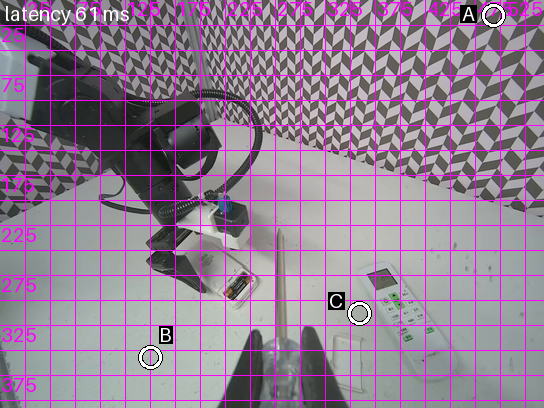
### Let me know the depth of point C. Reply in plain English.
The camera's distance to point C comes out to 31.2 centimeters.

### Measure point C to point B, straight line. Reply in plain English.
The vector from point C to point B has a length of 28.3 centimeters.

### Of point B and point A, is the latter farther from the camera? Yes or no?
yes

